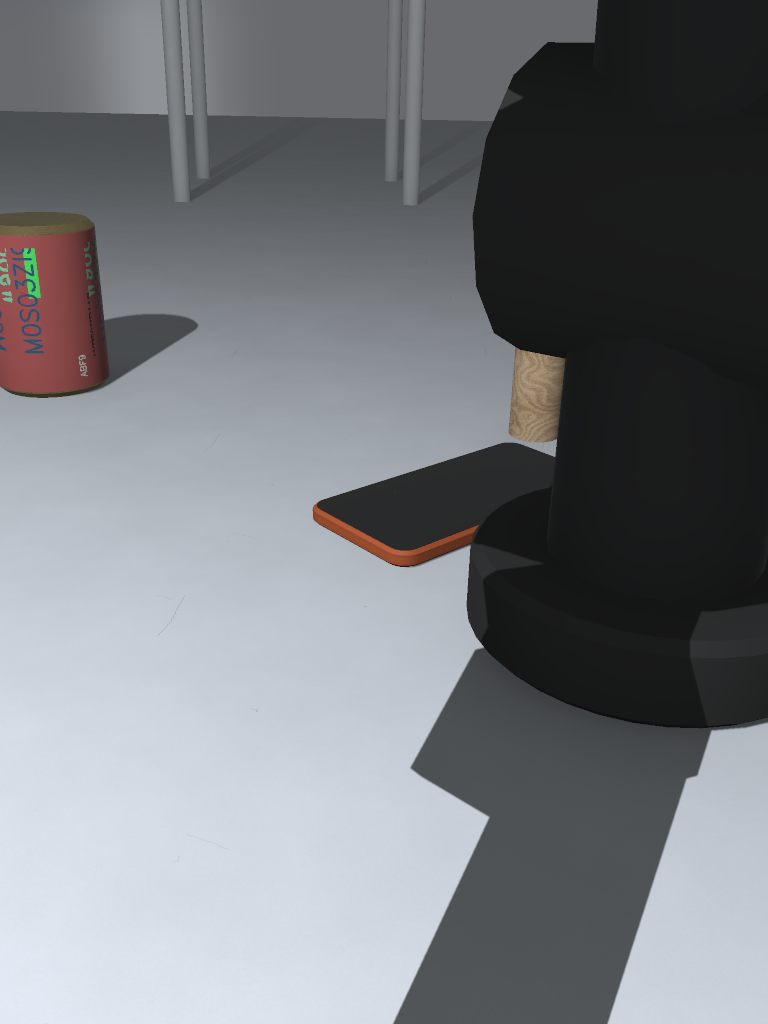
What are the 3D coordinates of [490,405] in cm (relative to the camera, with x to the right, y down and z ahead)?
(7.1, -7.1, 63.8)

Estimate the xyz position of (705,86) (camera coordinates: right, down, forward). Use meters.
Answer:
(0.090, -0.119, 0.266)

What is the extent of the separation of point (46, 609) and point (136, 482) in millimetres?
132

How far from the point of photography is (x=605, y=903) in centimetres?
25.5

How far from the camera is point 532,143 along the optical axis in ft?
0.967

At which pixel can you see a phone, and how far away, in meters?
(434, 503), 0.470 meters

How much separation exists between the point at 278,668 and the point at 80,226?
14.99 inches

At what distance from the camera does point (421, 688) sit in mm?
342

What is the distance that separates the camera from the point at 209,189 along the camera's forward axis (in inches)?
68.45

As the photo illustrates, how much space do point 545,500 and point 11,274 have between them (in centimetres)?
38.1

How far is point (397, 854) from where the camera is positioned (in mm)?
269

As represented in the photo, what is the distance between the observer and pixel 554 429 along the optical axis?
1.890 ft

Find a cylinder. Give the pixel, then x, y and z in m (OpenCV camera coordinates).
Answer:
(536, 396), at (0.090, -0.068, 0.564)

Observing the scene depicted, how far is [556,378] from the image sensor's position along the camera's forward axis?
0.561 metres

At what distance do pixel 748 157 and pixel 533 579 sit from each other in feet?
0.509

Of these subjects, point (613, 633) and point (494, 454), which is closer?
point (613, 633)

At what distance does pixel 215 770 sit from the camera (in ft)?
0.984

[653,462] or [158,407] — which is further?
[158,407]

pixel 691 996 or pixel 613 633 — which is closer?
pixel 691 996
